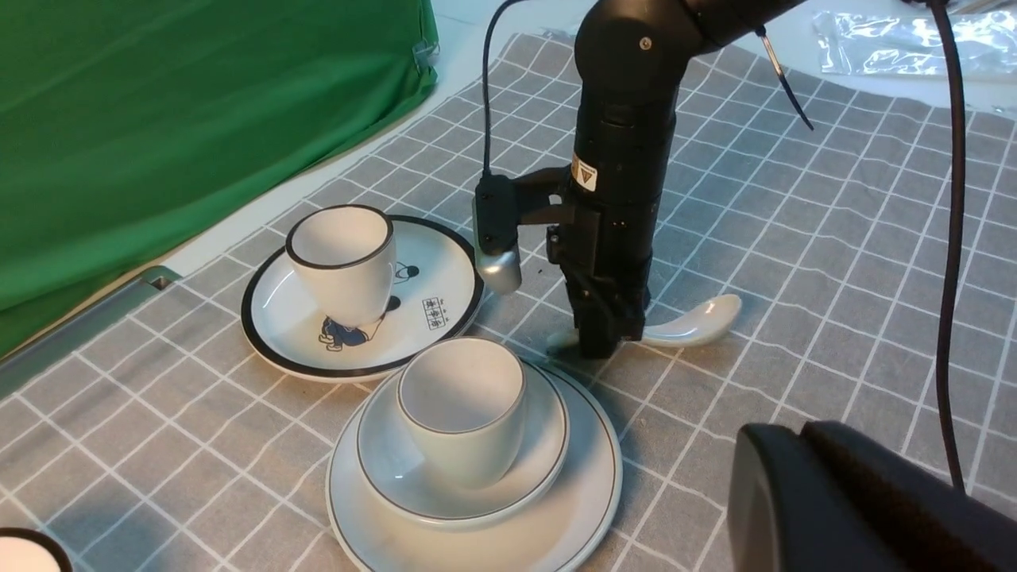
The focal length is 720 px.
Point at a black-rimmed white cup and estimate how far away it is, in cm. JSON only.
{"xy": [340, 243], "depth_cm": 54.0}
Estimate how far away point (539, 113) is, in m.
0.814
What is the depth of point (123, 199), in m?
0.608
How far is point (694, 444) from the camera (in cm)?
47.3
